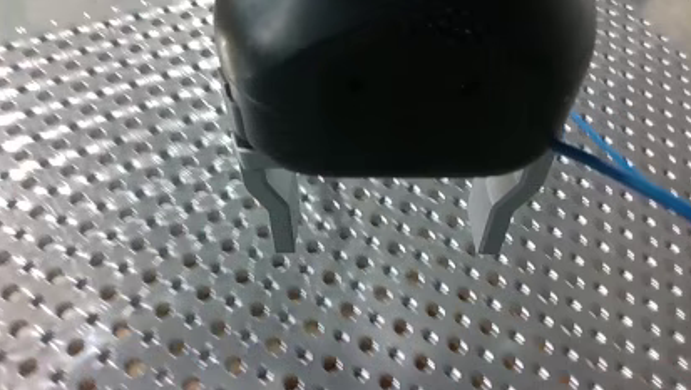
Prompt: Tell me by how much point (84,141) is farther from the camera than point (122,290). Use m.
Response: About 0.045 m further away.

Prompt: Tell me how far into the scene point (554,271) sits, measured from the camera. Use m.
Response: About 0.280 m.

Prompt: So how far away from us is point (631,323) in this picture, in m?
Response: Its depth is about 0.268 m.

Prompt: Please verify whether the lens is less than 0.67 m from point (330,223). Write 1 for yes and 0 for no.
Response: 1

Prompt: Could you estimate how far point (392,337) is from the camera, in m?
Response: About 0.251 m.

Prompt: How much distance separates the camera from point (193,174), in m?
Response: 0.290 m from the camera.

Prompt: If you stretched a string from point (193,174) straight to point (330,223), how long would it be, in m?
Response: About 0.083 m, straight-line.

Prompt: distance from point (84,141) to point (122,290), in m?
Response: Just about 0.098 m.

